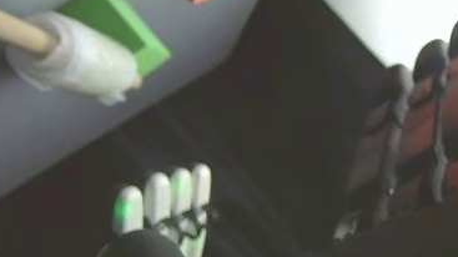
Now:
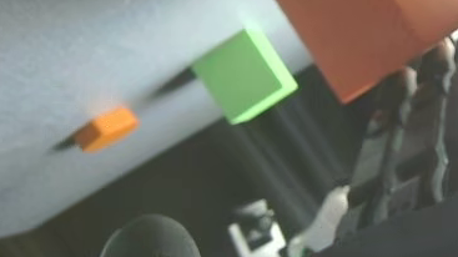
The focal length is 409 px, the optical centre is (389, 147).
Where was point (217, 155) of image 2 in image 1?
[98, 174]
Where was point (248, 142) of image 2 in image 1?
[135, 157]
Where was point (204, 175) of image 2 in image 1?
[83, 199]
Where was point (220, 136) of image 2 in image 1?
[100, 153]
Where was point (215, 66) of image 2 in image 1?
hidden
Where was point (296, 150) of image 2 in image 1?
[192, 161]
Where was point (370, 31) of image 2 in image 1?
out of view
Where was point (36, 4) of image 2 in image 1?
out of view
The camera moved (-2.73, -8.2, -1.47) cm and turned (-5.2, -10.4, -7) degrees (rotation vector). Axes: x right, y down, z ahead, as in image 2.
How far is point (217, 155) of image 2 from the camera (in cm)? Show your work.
In image 1: (98, 174)
Lens distortion: small
Corrected for the turn = (98, 174) rotated by (5.2, 10.4, 7) degrees = (199, 108)
Disparity in y = 108 − 155 = -47 px
Pixels from centre = 108 − 147 = -39 px
Depth = (focal length × move down − pixels from centre × move ahead) ÷ disparity = (409 × (-8.2) − (-39) × (-1.47)) ÷ (-47) = (-3353.8 − 57.33) ÷ (-47) = -3411.13 ÷ (-47) = 72.6 cm
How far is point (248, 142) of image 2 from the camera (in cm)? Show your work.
In image 1: (135, 157)
Lens distortion: small
Corrected for the turn = (135, 157) rotated by (5.2, 10.4, 7) degrees = (230, 96)
Disparity in y = 96 − 142 = -46 px
Pixels from centre = 96 − 147 = -51 px
Depth = (focal length × move down − pixels from centre × move ahead) ÷ disparity = (409 × (-8.2) − (-51) × (-1.47)) ÷ (-46) = (-3353.8 − 74.97) ÷ (-46) = -3428.77 ÷ (-46) = 74.5 cm
